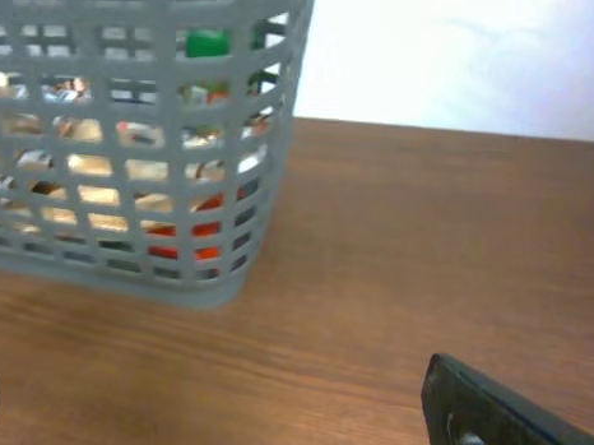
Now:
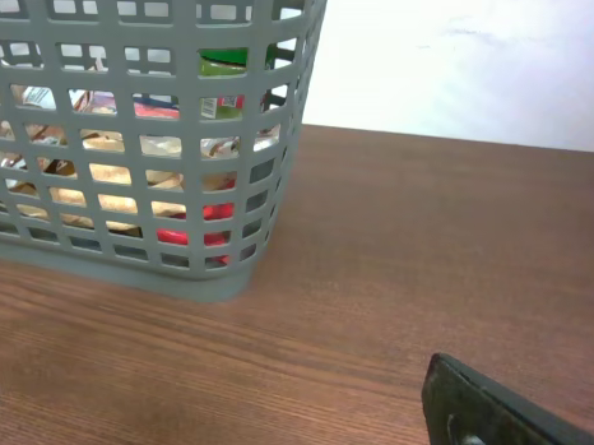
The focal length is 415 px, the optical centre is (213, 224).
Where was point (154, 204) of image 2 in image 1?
[144, 223]
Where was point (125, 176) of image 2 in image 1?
[114, 197]
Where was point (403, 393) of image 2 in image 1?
[391, 398]
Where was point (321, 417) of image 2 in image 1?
[311, 424]
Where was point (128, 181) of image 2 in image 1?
[117, 202]
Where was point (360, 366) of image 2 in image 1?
[349, 372]
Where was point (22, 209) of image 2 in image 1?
[15, 225]
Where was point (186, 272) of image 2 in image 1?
[178, 283]
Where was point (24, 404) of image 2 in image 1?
[25, 417]
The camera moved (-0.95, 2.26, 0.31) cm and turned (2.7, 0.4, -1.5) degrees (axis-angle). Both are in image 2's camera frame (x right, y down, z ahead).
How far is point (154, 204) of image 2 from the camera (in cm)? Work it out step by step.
Match in image 1: (144, 223)
Lens distortion: small
With the camera's turn undone = (144, 223) rotated by (-2.7, -0.4, 1.5) degrees = (141, 241)
Parallax in y = 241 - 204 = 37 px
Pixels from centre = 241 - 224 = 17 px
Depth = (focal length * move down - pixels from centre * move ahead) / parallax = (415 * 2.26 - 17 * 0.31) / 37 = (937.9 - 5.27) / 37 = 932.63 / 37 = 25.2 cm
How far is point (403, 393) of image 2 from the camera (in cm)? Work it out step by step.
Match in image 1: (391, 398)
Lens distortion: small
With the camera's turn undone = (391, 398) rotated by (-2.7, -0.4, 1.5) degrees = (386, 426)
Parallax in y = 426 - 393 = 33 px
Pixels from centre = 426 - 224 = 202 px
Depth = (focal length * move down - pixels from centre * move ahead) / parallax = (415 * 2.26 - 202 * 0.31) / 33 = (937.9 - 62.62) / 33 = 875.28 / 33 = 26.5 cm
